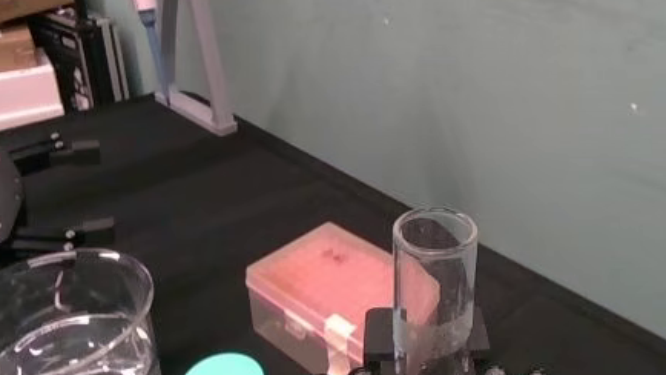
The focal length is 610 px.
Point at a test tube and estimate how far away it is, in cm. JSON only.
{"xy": [448, 268], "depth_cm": 13.8}
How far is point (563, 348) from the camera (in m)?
0.427
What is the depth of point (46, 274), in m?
0.322
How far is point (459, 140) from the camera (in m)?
0.911
